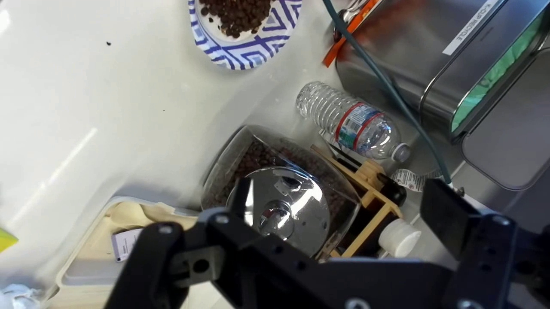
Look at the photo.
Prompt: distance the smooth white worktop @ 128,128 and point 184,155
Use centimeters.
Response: 9.2

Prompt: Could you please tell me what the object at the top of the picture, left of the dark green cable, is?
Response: It is a white plate or bowl with a blue geometric pattern, holding small dark brown pieces.

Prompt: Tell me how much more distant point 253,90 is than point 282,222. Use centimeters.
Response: 7.4

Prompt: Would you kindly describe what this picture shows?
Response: A black gripper is seen over a white surface with a patterned dish of dark brown pieces, a clear plastic bottle, a clear container with a shiny round lid and some metal containers.

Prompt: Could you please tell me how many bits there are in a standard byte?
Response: Eight bits

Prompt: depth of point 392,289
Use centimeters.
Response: 8.4

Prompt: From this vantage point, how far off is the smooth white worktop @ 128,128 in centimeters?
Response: 36.6

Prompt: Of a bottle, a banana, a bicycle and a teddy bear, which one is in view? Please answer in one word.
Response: Bottle

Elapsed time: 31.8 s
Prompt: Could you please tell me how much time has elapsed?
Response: 31.8 seconds

